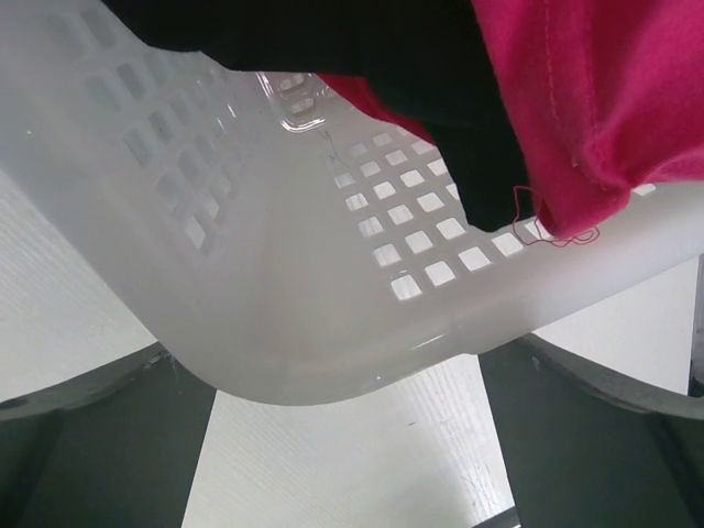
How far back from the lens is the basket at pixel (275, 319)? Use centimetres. approximately 10.3 centimetres
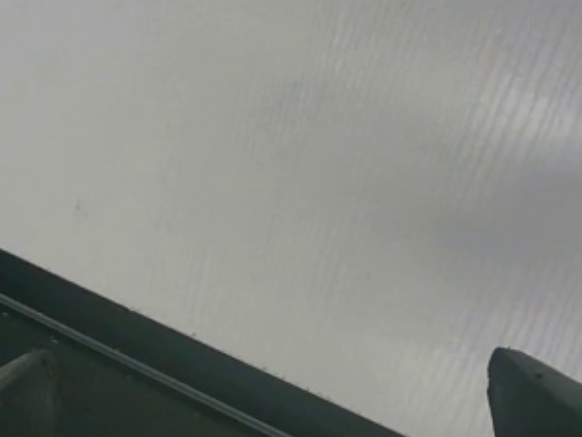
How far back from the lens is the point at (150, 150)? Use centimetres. approximately 40.6 centimetres
